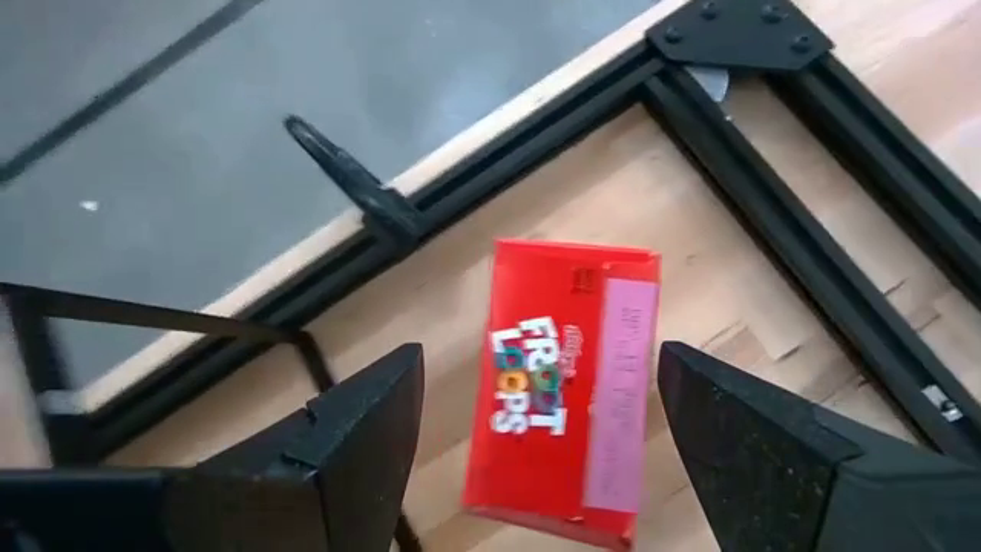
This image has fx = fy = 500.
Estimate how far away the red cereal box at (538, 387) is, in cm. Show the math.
Physical span ≈ 4.1 cm
Edges: (480, 380), (645, 402)
Span in the image = √((645 - 480)² + (402 - 380)²) = 166 px
Distance = focal length · physical span / span in the image = 500 · 4.1 / 166 = 12.3 cm
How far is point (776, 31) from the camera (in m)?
0.228
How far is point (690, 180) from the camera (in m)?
0.248
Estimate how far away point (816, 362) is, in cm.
22.2
